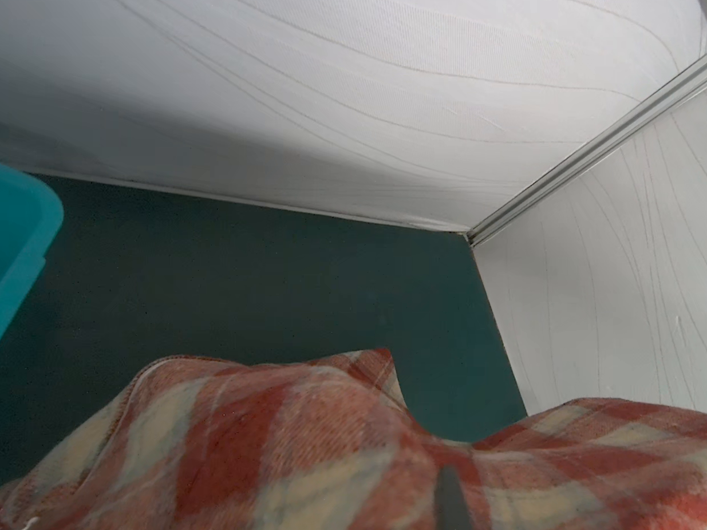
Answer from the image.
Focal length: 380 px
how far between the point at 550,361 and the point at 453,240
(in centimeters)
About 30.3cm, straight-line.
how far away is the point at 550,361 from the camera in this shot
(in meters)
The point at 550,361 sits about 0.694m away.
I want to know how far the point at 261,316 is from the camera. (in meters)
About 0.530m from the camera.
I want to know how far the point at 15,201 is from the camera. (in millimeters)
Depth: 361mm.
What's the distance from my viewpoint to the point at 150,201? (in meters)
Looks like 0.542m.
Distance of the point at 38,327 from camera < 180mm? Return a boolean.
false
